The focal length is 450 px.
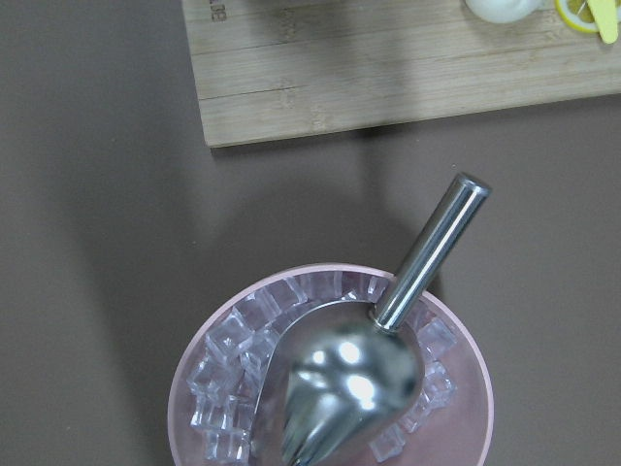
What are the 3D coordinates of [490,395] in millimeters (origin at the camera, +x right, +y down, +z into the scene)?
(109, 100, 274)

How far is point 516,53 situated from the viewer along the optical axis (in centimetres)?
32.1

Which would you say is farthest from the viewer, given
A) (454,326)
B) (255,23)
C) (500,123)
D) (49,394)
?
(49,394)

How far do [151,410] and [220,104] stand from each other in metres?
0.252

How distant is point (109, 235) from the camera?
347 millimetres

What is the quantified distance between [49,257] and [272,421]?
215 mm

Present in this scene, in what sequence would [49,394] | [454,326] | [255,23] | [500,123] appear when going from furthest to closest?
1. [49,394]
2. [500,123]
3. [255,23]
4. [454,326]

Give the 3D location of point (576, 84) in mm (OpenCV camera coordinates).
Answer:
(193, -107, 326)

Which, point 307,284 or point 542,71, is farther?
point 542,71

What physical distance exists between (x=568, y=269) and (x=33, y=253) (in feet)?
1.386

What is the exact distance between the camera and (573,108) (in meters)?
0.341

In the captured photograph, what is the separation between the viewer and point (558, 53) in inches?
12.68

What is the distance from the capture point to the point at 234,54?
1.036 ft

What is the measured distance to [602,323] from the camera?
14.45 inches

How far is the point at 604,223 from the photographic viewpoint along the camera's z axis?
355mm

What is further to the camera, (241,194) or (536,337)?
(536,337)

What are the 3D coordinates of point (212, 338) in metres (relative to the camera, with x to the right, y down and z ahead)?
(-0.062, 0.066, 0.277)

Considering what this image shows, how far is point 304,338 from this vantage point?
26.1cm

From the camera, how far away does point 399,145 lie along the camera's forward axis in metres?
0.342

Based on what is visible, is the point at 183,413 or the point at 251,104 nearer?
the point at 183,413

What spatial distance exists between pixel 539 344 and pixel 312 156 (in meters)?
0.241

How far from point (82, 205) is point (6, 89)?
99 millimetres

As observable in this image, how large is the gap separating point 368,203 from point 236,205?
0.335ft
